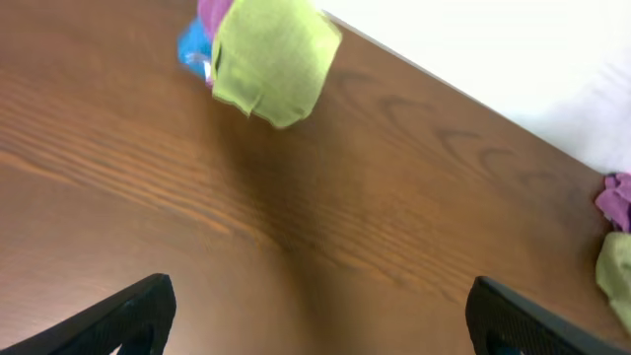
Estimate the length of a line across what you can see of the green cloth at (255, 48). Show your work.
True span ≈ 13.0 cm
Opposite edges: (217, 32), (325, 77)
Span in pixels = √((325 − 217)² + (77 − 32)²) = 117 px
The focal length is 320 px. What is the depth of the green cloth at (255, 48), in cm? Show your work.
Depth = focal length × true span / span in pixels = 320 × 13.0 / 117 = 35.6 cm
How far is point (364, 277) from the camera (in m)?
0.41
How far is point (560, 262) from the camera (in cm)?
56.5
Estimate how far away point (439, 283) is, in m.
0.45
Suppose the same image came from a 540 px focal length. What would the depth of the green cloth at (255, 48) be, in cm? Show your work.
Depth = focal length × true span / span in pixels = 540 × 13.0 / 117 = 60.0 cm
